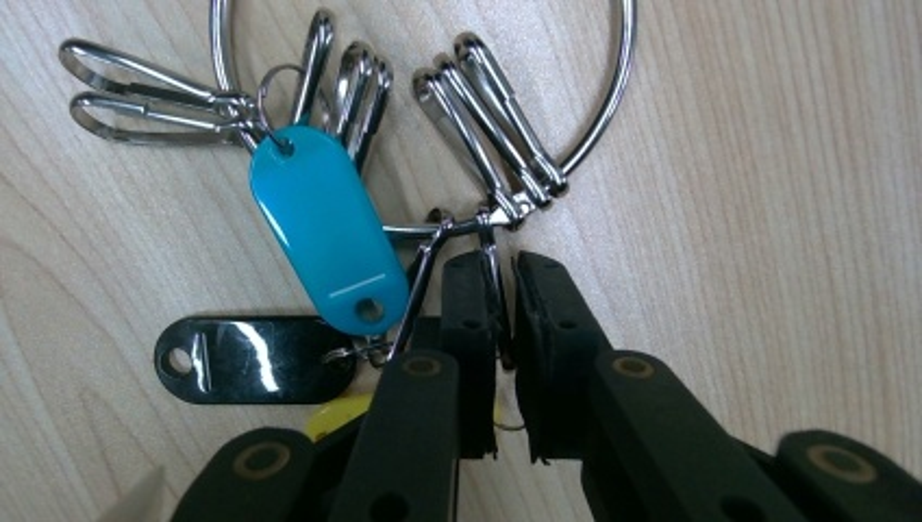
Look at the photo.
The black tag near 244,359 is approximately 2 centimeters in width.
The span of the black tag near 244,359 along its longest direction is 5 centimeters.
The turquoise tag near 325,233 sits 10 centimeters from the camera.
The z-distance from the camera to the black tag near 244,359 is 11 centimeters.
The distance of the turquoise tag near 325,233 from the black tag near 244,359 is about 4 centimeters.
